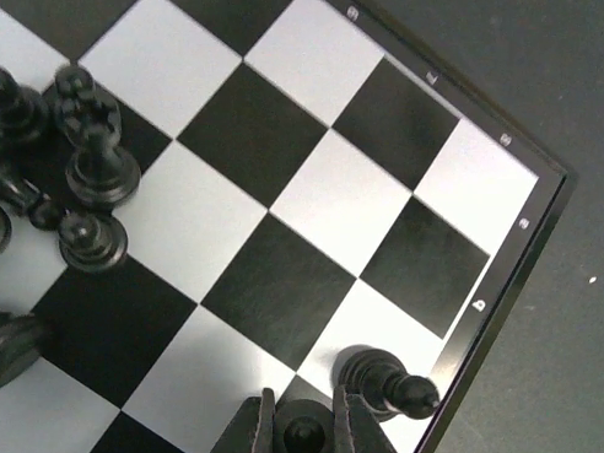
**Question:** Tell me the distance between the surface at column 147, row 330 and the surface at column 246, row 61.
**Answer:** 79 millimeters

**Question:** In this photo, does the surface at column 517, row 57 lie less than 95 millimeters from the point the shot was taken from? Write 1 for yes and 0 for no.
**Answer:** 0

**Question:** Need depth of the surface at column 118, row 260 from the camera.
**Answer:** 118 millimeters

